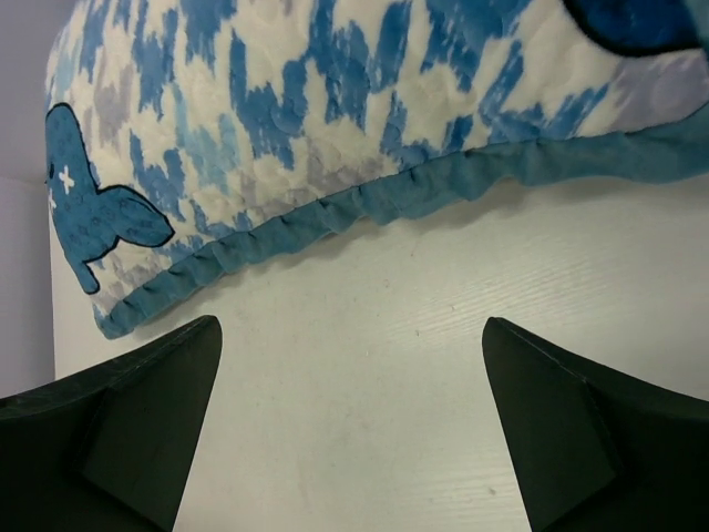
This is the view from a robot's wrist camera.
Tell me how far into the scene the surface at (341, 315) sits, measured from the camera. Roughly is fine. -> 42 centimetres
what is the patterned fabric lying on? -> a pale, whitish surface
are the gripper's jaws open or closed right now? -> the jaws are open, with a wide gap between them.
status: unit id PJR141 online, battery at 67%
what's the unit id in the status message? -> PJR141
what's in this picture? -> a blue and white patterned quilted fabric item with a ruffled teal edge lies on a pale surface, with two dark gripper fingers in the foreground.
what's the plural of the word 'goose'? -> geese
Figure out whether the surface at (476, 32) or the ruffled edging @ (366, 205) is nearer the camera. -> The surface at (476, 32)
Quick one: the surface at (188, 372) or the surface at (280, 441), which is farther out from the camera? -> The surface at (280, 441)
